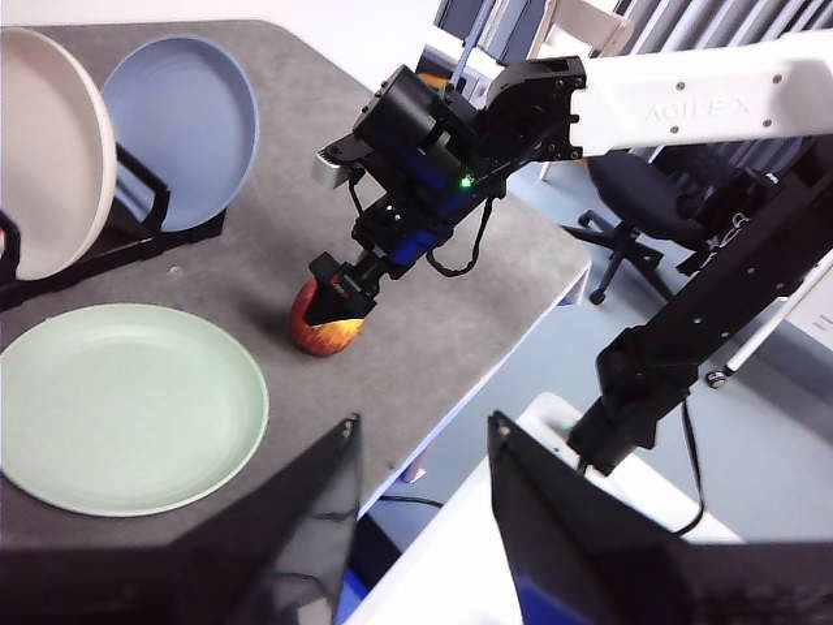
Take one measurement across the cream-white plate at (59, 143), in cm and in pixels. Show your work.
True size ≈ 17.7 cm
Opposite edges: (56, 43), (60, 270)
Size in pixels = sqrt((60 - 56)^2 + (270 - 43)^2) = 227 px
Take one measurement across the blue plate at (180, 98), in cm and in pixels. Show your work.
True size ≈ 19.0 cm
Opposite edges: (148, 43), (230, 203)
Size in pixels = sqrt((230 - 148)^2 + (203 - 43)^2) = 180 px
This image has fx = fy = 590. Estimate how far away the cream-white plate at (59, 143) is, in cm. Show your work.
Depth = focal length * true size / size in pixels = 590 * 17.7 / 227 = 46.0 cm
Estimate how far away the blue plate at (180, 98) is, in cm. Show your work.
Depth = focal length * true size / size in pixels = 590 * 19.0 / 180 = 62.3 cm
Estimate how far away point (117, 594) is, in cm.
5.2
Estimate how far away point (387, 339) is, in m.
0.655
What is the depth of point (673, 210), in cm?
224.2
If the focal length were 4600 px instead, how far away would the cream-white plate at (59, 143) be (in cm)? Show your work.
Depth = focal length * true size / size in pixels = 4600 * 17.7 / 227 = 358.7 cm
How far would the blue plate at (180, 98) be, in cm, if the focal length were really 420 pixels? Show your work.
Depth = focal length * true size / size in pixels = 420 * 19.0 / 180 = 44.3 cm
